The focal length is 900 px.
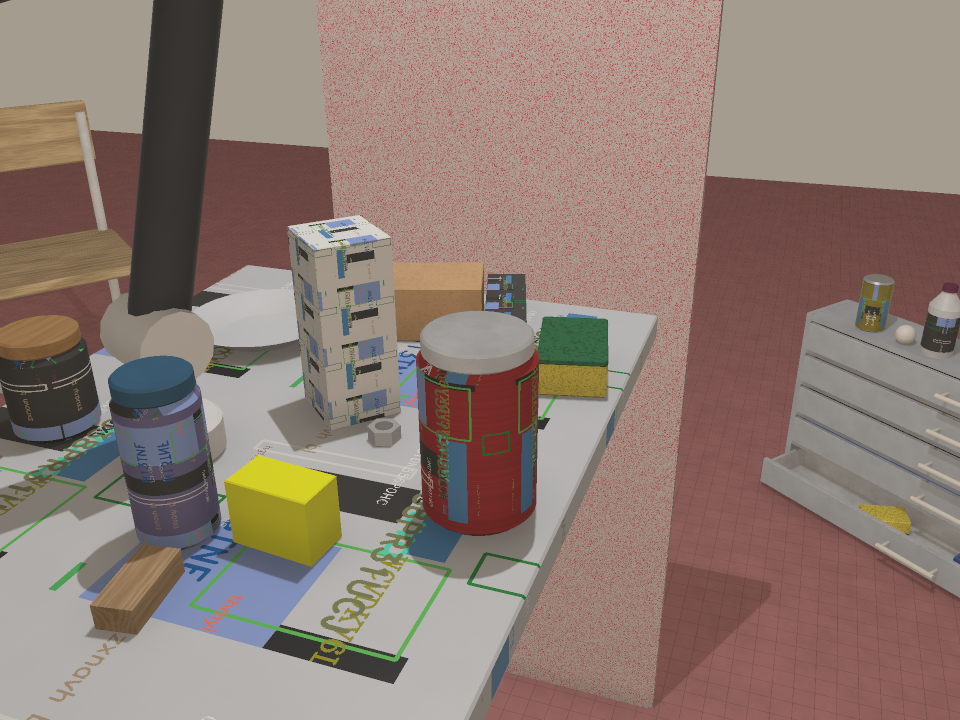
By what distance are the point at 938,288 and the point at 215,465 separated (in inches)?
136.01

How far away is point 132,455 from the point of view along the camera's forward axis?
623 millimetres

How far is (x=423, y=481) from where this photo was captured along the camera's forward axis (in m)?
0.68

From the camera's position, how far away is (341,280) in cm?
76.6

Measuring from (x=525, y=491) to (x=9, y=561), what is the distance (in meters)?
0.38

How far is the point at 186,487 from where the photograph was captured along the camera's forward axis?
0.64 m

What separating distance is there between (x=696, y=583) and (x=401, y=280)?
127.2 centimetres

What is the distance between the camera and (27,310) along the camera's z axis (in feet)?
11.28

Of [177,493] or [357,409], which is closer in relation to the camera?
[177,493]

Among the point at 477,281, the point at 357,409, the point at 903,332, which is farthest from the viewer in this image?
the point at 903,332

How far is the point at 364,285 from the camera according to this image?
0.78 meters

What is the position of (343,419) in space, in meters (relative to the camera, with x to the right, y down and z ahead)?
(-0.124, 0.054, 0.820)

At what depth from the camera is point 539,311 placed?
3.500ft

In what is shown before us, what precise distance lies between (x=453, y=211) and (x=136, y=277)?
2.390 feet

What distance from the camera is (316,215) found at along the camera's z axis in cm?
452.8

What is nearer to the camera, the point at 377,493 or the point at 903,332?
the point at 377,493

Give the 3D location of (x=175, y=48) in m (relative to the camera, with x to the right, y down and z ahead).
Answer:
(-0.223, -0.228, 0.662)
